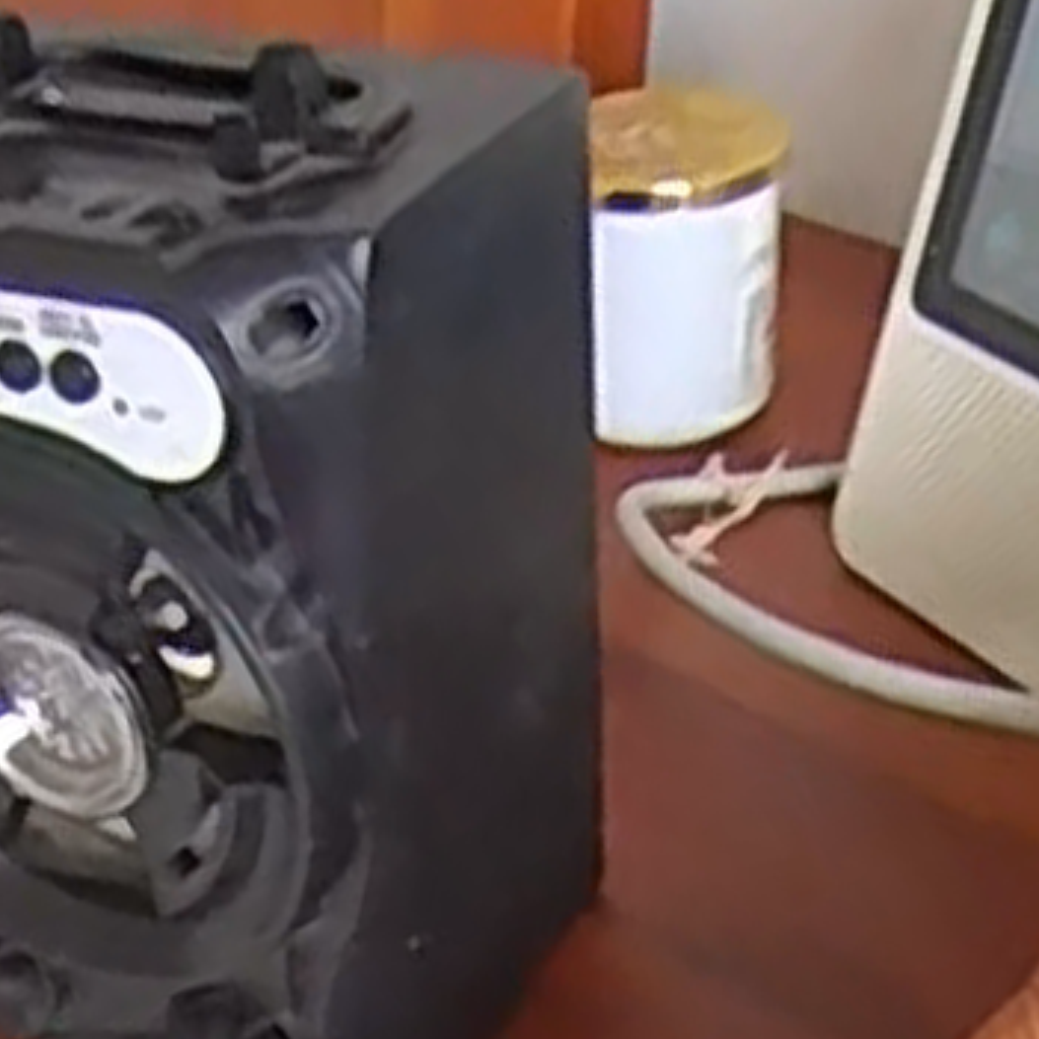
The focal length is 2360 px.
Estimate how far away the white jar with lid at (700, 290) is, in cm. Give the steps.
Opposite edges: (687, 84), (687, 449)
Real size ≈ 10.3 cm
Size in pixels = 449 - 84 = 365 px
Depth = focal length · real size / size in pixels = 2360 · 10.3 / 365 = 66.6 cm
